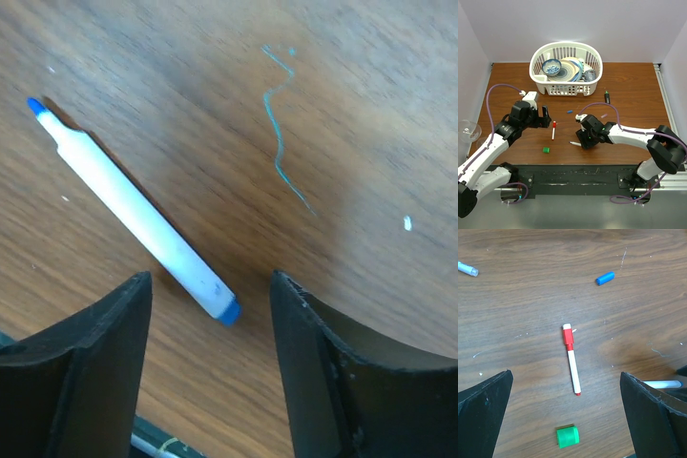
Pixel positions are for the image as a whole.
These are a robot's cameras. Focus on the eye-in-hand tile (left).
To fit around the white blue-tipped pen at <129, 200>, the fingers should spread 1.3 centimetres.
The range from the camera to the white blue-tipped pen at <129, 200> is 14.3 centimetres.
